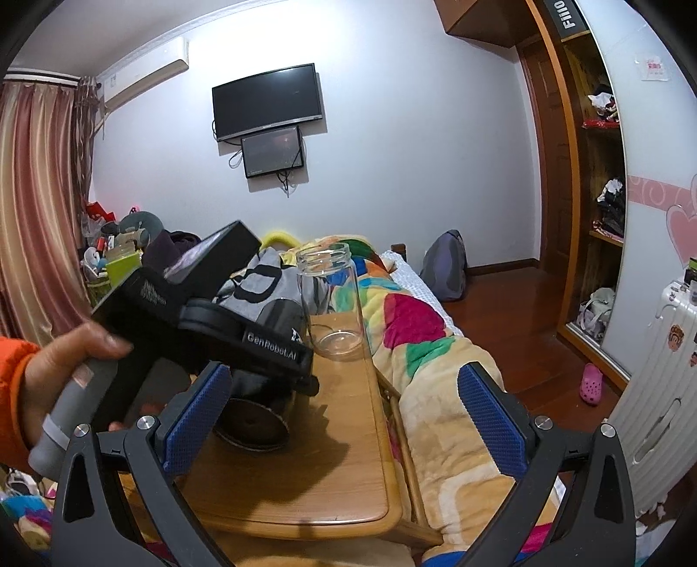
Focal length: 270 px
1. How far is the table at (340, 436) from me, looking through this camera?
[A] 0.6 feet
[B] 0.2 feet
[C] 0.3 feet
A
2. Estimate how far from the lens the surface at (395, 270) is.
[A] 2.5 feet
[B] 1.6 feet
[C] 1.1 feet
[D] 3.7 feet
D
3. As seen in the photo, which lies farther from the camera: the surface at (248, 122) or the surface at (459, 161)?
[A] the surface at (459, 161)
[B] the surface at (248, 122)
A
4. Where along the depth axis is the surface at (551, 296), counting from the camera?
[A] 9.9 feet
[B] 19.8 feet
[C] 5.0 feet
C
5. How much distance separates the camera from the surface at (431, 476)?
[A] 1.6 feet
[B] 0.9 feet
B
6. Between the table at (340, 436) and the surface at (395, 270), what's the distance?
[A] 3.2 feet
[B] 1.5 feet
A
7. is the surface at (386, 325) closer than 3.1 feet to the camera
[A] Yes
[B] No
A
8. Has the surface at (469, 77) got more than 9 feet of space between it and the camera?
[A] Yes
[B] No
B
